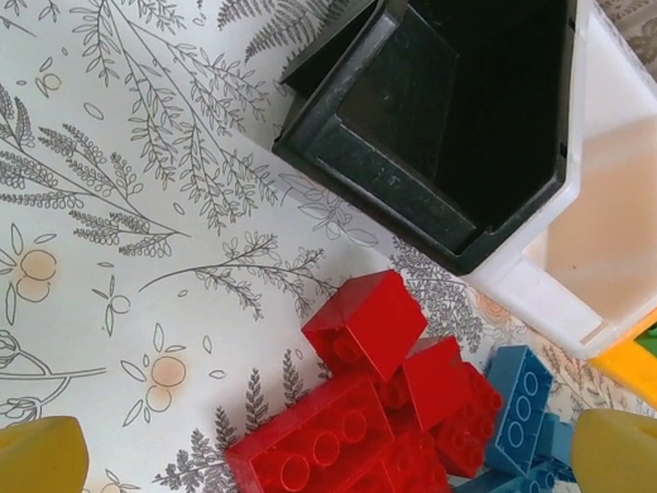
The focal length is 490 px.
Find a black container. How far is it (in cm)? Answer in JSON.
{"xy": [428, 115], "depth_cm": 30.1}
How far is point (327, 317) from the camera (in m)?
0.21
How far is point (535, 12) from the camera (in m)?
0.29
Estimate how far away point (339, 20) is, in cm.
21.3
